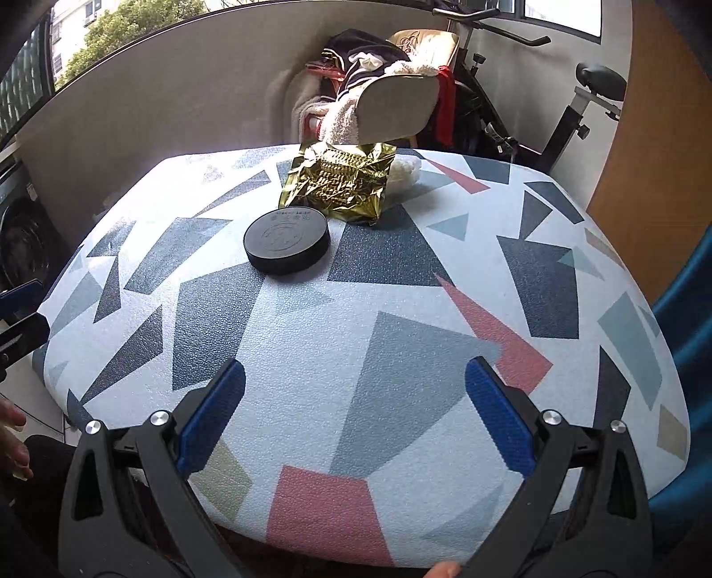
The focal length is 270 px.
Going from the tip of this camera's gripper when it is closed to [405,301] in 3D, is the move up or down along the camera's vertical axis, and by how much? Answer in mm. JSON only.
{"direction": "up", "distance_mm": 23}

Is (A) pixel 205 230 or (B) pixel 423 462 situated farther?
(A) pixel 205 230

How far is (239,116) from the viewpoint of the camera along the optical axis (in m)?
0.955

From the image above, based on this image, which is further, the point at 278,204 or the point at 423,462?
the point at 278,204

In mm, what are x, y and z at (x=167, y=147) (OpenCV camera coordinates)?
(-823, -599, 871)

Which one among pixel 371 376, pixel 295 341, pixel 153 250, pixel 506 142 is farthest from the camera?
pixel 506 142

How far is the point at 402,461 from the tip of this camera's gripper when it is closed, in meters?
0.085

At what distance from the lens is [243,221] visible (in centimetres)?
32.7

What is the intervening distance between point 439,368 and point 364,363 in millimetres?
57

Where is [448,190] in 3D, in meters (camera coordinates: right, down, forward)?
(0.134, -0.138, 0.365)

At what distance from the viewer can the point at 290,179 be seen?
0.326 meters

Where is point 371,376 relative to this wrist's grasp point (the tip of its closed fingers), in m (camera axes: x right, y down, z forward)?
(0.010, 0.029, 0.062)

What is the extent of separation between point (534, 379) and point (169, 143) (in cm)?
136.1

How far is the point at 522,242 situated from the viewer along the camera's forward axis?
288 millimetres

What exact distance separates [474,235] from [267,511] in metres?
0.328

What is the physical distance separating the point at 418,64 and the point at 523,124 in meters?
0.645

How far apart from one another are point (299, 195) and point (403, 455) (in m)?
0.291

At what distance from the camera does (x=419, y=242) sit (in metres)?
0.288

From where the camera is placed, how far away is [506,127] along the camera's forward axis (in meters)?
1.050

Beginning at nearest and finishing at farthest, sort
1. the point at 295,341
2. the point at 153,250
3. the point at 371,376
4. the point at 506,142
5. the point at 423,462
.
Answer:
the point at 423,462
the point at 371,376
the point at 295,341
the point at 153,250
the point at 506,142

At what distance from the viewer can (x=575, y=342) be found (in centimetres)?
19.3

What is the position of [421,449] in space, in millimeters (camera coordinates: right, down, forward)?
(43, 108, 153)

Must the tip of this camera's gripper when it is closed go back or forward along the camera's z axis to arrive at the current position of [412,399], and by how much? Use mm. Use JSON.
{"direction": "forward", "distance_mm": 48}

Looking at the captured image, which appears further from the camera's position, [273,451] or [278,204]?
[278,204]

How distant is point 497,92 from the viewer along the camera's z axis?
981 mm

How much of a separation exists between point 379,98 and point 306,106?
0.347m

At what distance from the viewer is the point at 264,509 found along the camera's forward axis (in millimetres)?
126
